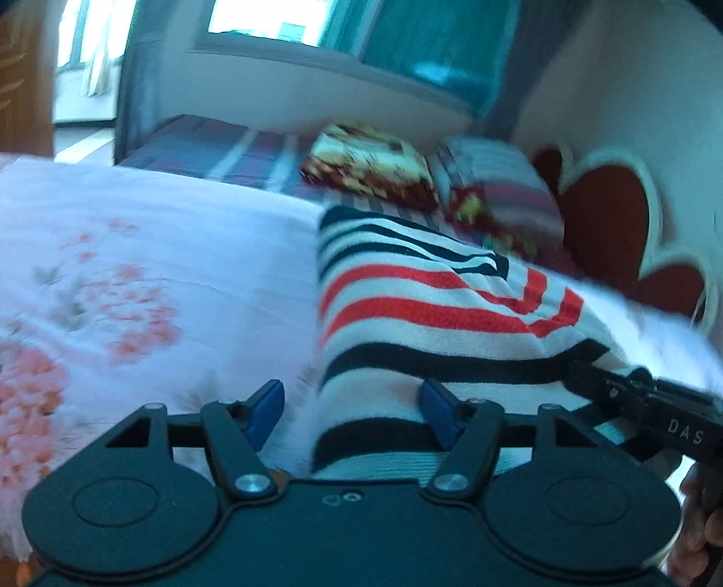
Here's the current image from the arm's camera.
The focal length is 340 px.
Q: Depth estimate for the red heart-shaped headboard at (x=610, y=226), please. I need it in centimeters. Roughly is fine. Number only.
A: 108
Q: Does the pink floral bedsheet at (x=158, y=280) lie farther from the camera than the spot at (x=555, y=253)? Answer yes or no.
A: No
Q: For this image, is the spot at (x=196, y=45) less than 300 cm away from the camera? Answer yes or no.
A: Yes
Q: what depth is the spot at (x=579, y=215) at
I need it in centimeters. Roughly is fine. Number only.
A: 125
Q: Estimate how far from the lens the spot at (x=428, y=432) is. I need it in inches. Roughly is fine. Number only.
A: 5
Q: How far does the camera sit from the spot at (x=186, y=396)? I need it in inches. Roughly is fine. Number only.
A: 7
